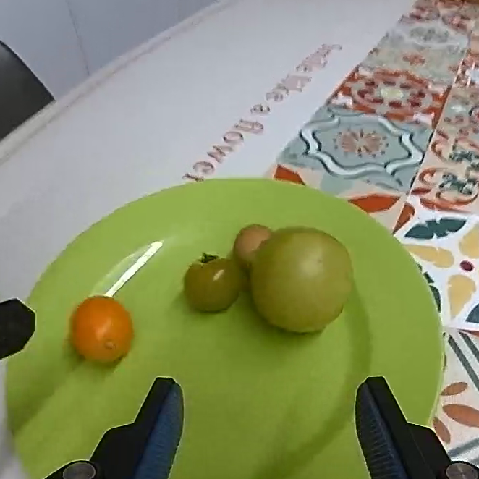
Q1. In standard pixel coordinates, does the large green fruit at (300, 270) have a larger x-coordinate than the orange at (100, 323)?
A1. yes

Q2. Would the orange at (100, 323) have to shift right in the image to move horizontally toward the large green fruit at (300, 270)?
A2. yes

